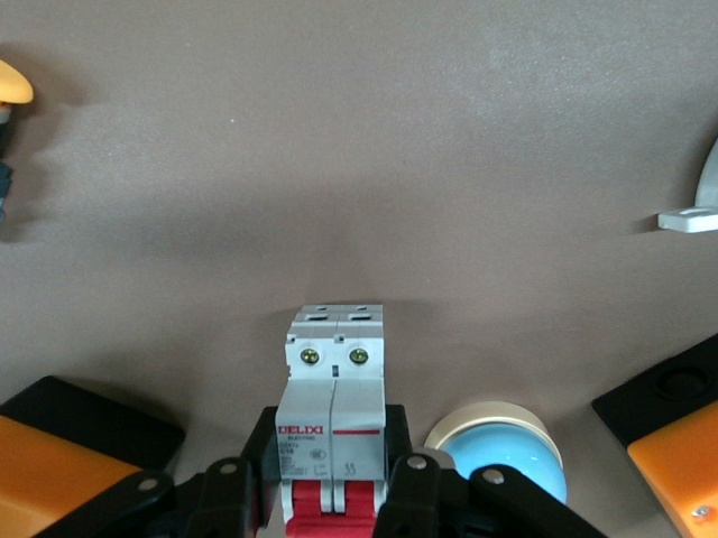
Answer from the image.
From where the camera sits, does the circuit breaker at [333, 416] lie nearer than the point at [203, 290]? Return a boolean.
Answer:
True
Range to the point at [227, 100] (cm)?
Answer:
17.4 centimeters
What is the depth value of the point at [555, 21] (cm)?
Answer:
16.2 centimeters
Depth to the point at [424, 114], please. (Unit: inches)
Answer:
6.8 inches
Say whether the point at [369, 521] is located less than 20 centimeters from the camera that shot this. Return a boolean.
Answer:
True
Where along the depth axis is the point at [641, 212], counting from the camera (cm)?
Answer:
17.9 centimeters
